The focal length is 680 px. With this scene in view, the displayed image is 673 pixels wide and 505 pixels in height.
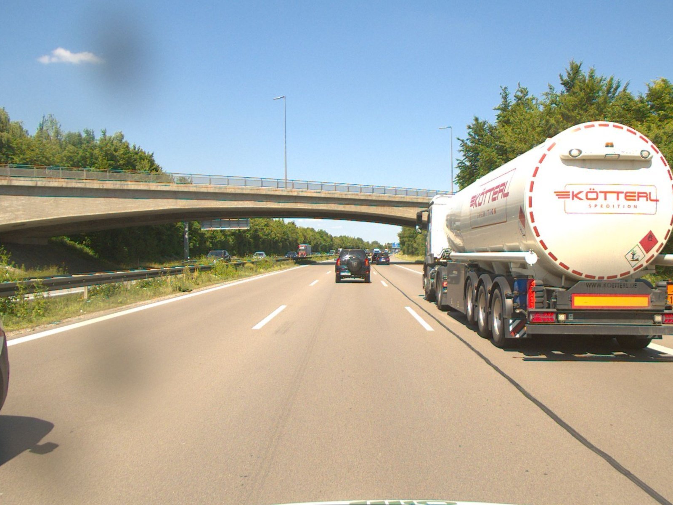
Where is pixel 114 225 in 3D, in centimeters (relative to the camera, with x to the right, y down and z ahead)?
(-2421, -277, 7542)

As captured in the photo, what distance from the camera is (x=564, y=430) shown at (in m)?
6.00

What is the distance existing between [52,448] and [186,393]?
213cm

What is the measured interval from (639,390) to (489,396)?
189cm

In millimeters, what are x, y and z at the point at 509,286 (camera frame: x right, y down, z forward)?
(2745, 520, 10671)

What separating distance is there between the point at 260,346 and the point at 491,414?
5.43 meters

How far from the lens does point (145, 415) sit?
647 cm

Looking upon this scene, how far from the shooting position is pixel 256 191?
7389 centimetres

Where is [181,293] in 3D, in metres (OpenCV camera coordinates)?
(-5.72, 1.42, 25.33)

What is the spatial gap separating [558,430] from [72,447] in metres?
4.07

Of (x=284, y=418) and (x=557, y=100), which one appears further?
(x=557, y=100)

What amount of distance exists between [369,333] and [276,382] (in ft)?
16.9

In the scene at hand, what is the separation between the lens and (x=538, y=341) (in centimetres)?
954

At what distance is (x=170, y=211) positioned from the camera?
69.9 metres

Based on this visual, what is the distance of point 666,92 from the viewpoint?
34.8 metres

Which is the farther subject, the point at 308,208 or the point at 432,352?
the point at 308,208

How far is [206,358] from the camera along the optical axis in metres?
9.96

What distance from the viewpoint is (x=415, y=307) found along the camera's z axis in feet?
63.3

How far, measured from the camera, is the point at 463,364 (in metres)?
9.49

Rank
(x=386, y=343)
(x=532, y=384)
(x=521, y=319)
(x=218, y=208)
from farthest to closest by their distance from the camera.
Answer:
(x=218, y=208) > (x=386, y=343) > (x=521, y=319) > (x=532, y=384)

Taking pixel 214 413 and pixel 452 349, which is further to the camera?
pixel 452 349

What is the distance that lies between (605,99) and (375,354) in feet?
130

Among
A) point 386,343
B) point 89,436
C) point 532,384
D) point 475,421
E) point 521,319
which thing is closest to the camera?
point 89,436
